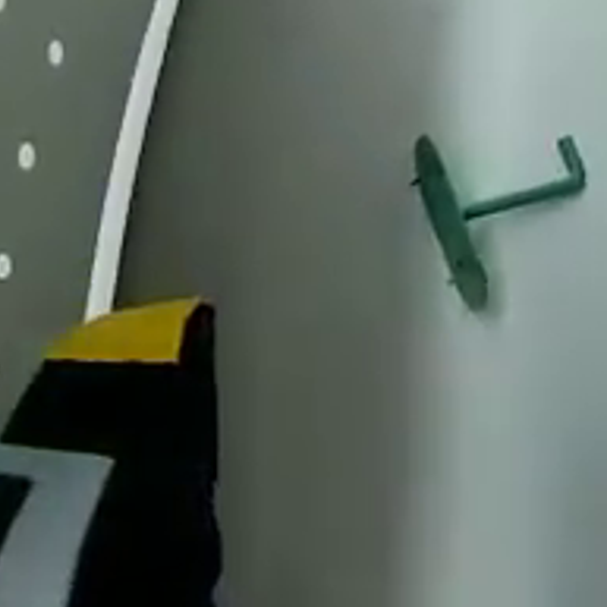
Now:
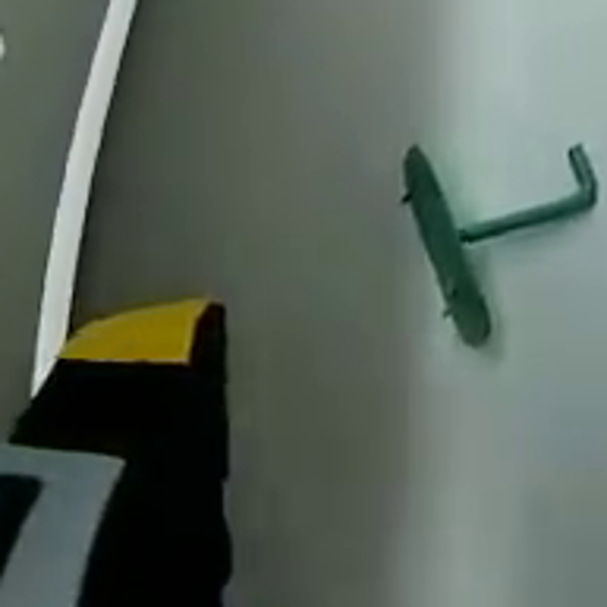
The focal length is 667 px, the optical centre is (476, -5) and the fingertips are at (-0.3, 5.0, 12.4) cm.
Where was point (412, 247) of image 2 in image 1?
[419, 225]
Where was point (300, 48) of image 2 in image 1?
[319, 54]
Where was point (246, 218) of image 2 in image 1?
[272, 206]
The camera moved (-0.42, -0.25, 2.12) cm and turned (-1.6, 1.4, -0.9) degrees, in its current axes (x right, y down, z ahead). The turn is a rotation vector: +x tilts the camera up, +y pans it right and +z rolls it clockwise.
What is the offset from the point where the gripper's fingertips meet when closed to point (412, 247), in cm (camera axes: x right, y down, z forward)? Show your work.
Match in image 1: (419, 225)
Lens distortion: significant, but it mostly cancels in the depth
Corrected for the turn = (419, 225) rotated by (1.6, -1.4, 0.9) degrees = (400, 204)
Shift in y = 204 − 247 = -43 px
Pixels from centre = 204 − (-5) = 209 px
Depth = (focal length × move down − pixels from centre × move ahead) ÷ shift = (667 × (-0.25) − 209 × 2.12) ÷ (-43) = (-166.75 − 443.08) ÷ (-43) = -609.83 ÷ (-43) = 14.2 cm
Right of the camera ≈ -1.4 cm
Down from the camera ≈ 5.7 cm
From the fingertips = (right, down, depth) − fingertips = (-1.4, 5.7, 14.2) − (-0.3, 5.0, 12.4) = (-1.1, 0.7, 1.8) cm
Between the fingers? no
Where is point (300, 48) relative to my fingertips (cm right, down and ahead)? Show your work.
Match in image 1: (319, 54)
Lens distortion: small
Corrected for the turn = (319, 54) rotated by (1.6, -1.4, 0.9) degrees = (301, 33)
Shift in y = 33 − 48 = -15 px
Pixels from centre = 33 − (-5) = 38 px
Depth = (focal length × move down − pixels from centre × move ahead) ÷ shift = (667 × (-0.25) − 38 × 2.12) ÷ (-15) = (-166.75 − 80.56) ÷ (-15) = -247.31 ÷ (-15) = 16.5 cm
Right of the camera ≈ -4.5 cm
Down from the camera ≈ 1.4 cm
From the fingertips = (right, down, depth) − fingertips = (-4.5, 1.4, 16.5) − (-0.3, 5.0, 12.4) = (-4.2, -3.6, 4.1) cm
Between the fingers? no
